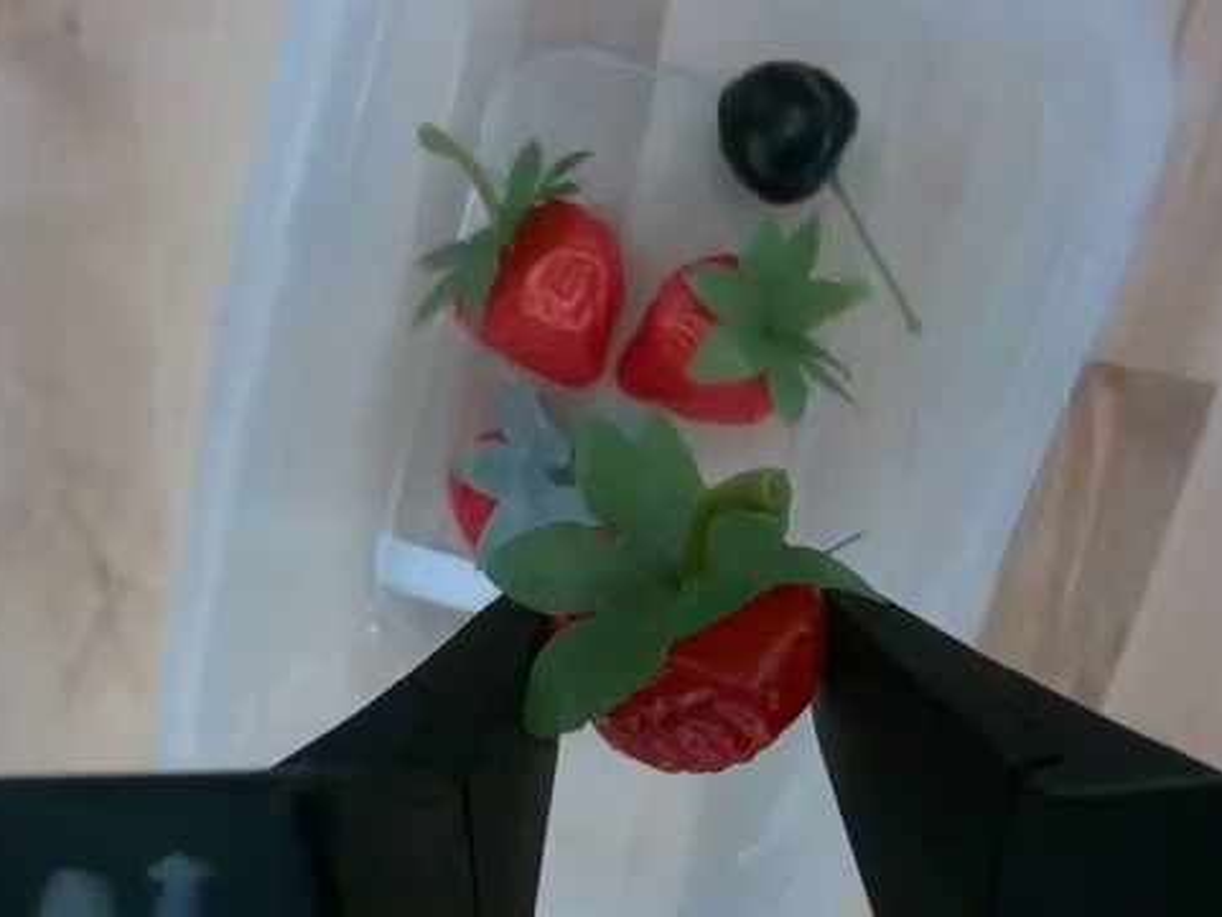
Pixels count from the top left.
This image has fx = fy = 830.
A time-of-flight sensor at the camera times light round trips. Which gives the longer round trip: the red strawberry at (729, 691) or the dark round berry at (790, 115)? the dark round berry
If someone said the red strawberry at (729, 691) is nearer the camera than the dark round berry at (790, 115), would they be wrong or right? right
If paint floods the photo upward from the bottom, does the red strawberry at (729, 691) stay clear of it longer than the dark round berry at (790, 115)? no
